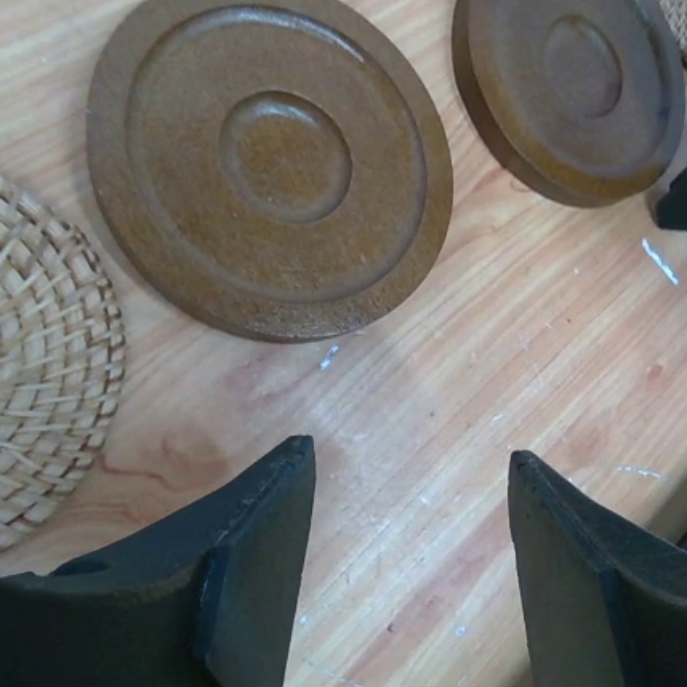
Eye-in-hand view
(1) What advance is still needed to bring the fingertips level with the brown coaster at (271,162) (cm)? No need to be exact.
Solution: 9 cm.
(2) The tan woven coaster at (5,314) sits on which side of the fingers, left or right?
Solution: The answer is left.
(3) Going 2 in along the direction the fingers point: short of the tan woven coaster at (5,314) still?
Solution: No
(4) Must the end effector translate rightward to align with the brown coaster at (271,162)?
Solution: No
